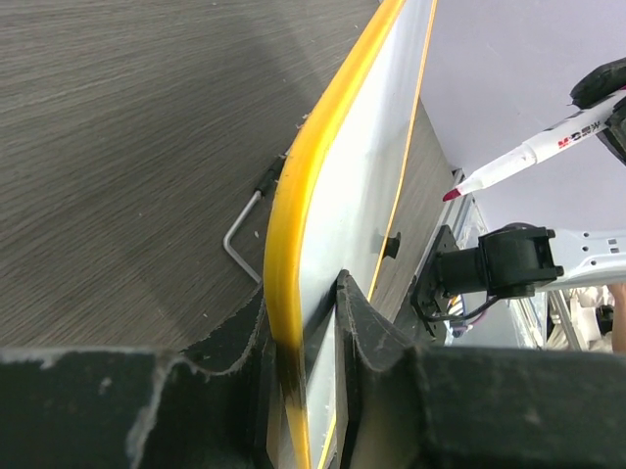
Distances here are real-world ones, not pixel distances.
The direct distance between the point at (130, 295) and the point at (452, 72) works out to 665 millimeters.
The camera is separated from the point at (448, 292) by 544 millimeters.
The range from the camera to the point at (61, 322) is 193 millimeters.
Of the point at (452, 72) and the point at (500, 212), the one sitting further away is the point at (500, 212).
